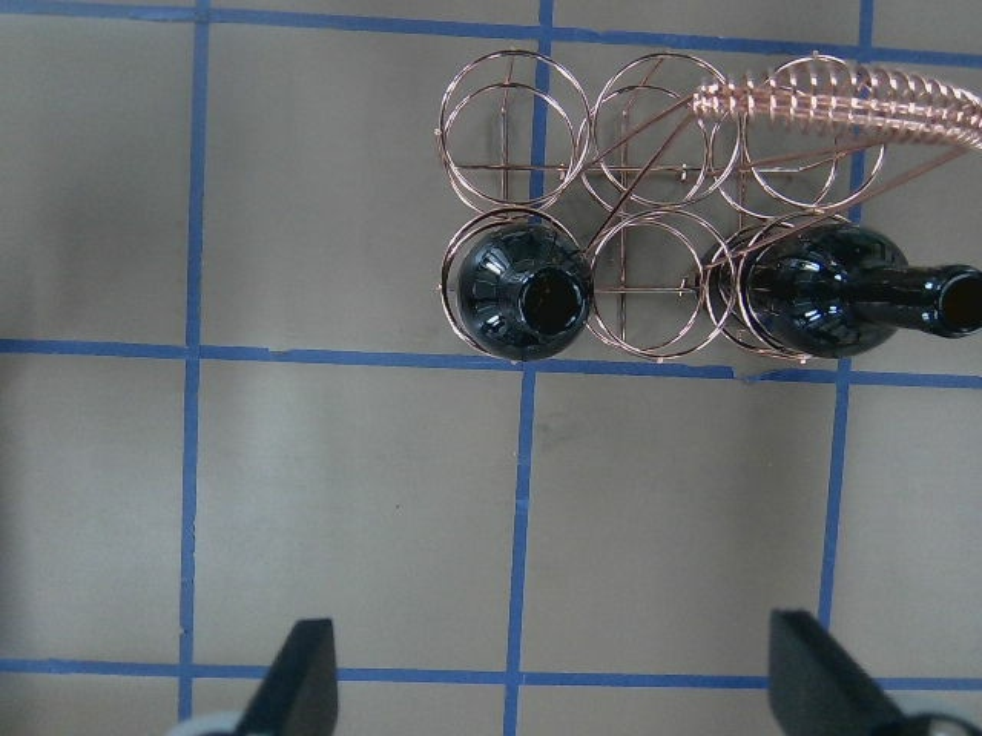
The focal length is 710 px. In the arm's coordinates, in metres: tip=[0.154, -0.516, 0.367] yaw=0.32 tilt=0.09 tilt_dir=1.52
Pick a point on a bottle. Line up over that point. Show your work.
Bottle: pixel (523, 282)
Going straight down, the gripper lands at: (496, 442)
Offset right in the picture ≈ 0.003 m
Offset up in the picture ≈ 0.089 m
Picture right, in the arm's axes = (cos(yaw), sin(yaw)) = (cos(0.32), sin(0.32)) = (0.949, 0.315)
Picture up, in the arm's axes = (-sin(yaw), cos(yaw)) = (-0.315, 0.949)
Move = offset right × picture right + offset up × picture up = 0.003 × (0.949, 0.315) + 0.089 × (-0.315, 0.949) = (-0.025, 0.085) m
Goal = tip + move = (0.154, -0.516) + (-0.025, 0.085) = (0.129, -0.431) m
Length of the move = √((-0.025)² + 0.085²) = 0.089 m
Already lined up (within 0.02 m)? 0.089 ≥ 0.02, so no
